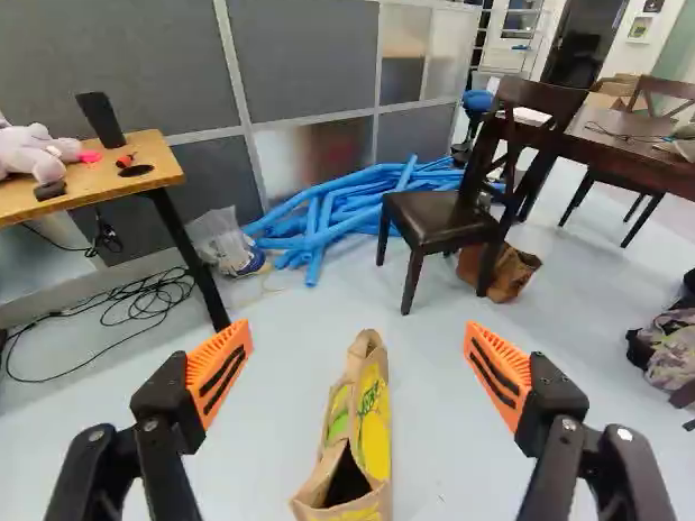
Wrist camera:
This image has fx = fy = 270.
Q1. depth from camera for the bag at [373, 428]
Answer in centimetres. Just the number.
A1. 75.6

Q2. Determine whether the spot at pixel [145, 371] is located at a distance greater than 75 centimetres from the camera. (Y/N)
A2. Y.

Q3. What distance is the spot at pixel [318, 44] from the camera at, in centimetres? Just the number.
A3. 143.3

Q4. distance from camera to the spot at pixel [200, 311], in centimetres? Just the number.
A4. 130.5

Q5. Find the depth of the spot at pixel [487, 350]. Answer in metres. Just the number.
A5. 0.144

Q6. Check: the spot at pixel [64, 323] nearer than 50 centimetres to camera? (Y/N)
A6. N.

